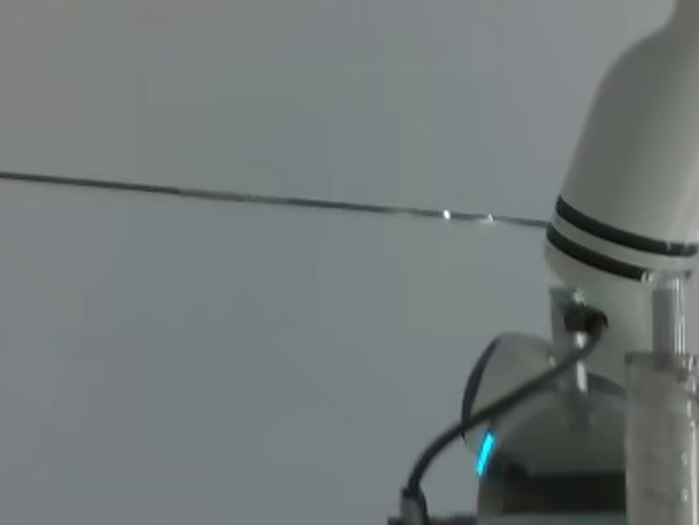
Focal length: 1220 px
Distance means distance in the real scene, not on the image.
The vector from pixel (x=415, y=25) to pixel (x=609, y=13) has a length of 12.7 centimeters.
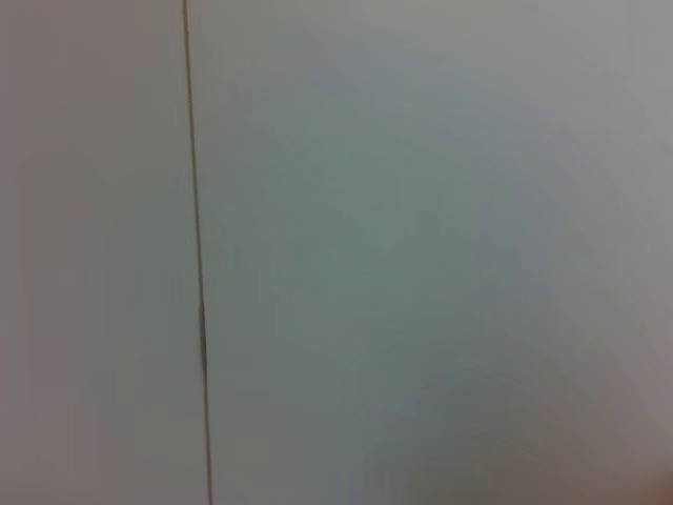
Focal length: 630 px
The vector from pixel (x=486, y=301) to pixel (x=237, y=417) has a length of 20.1 centimeters.
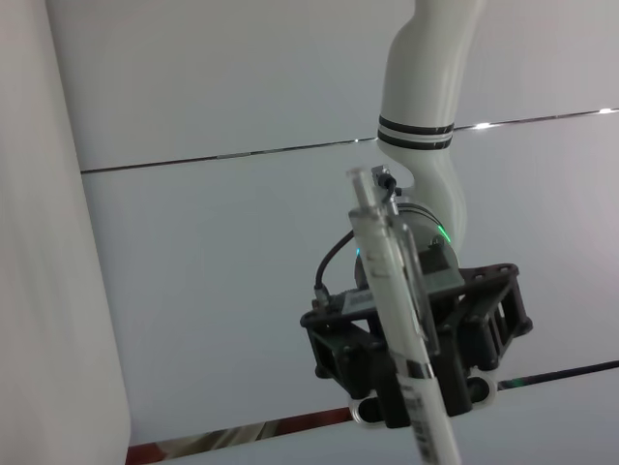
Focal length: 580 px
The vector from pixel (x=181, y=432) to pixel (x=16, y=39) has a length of 57.4 centimeters.
